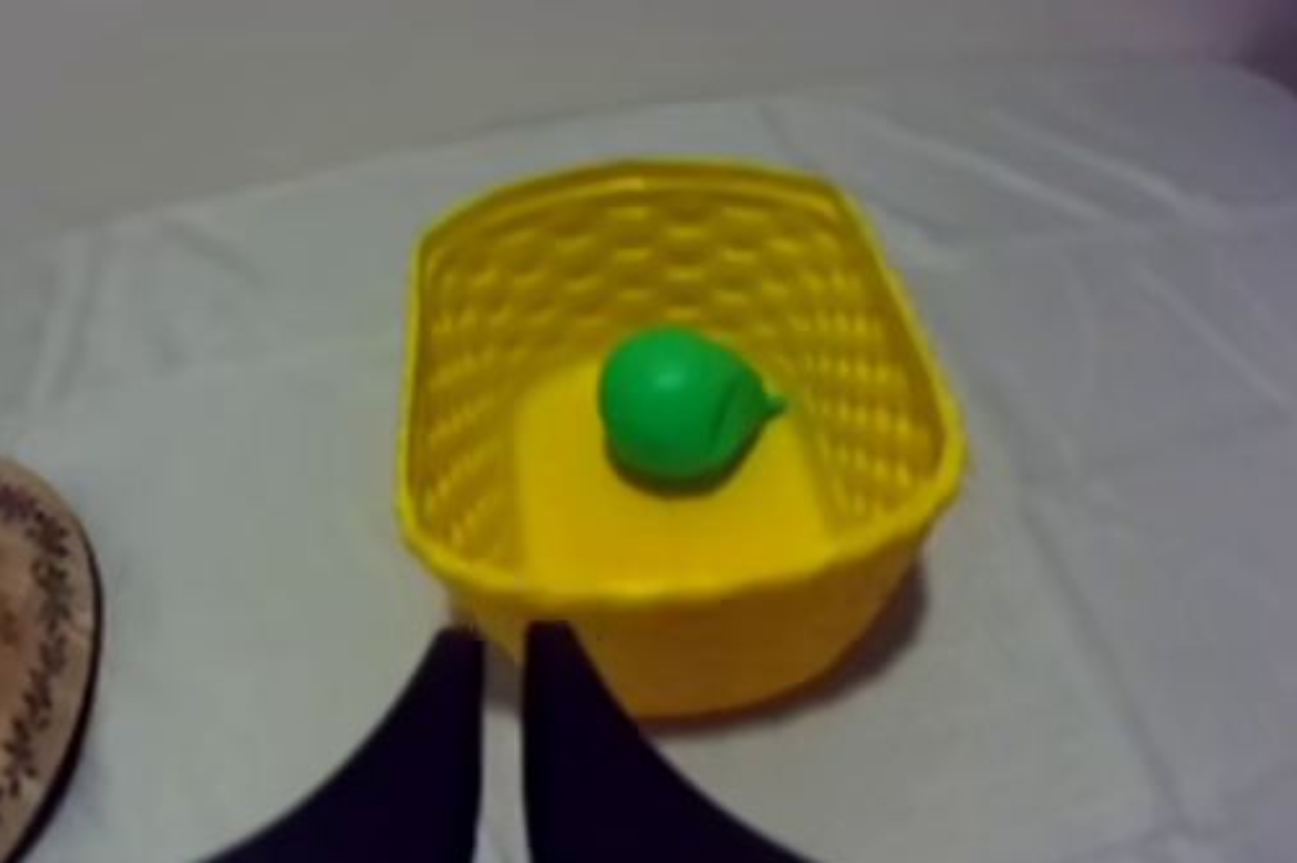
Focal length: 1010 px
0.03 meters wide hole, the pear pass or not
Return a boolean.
False
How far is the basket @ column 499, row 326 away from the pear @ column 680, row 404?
Best guess: 0.090 meters.
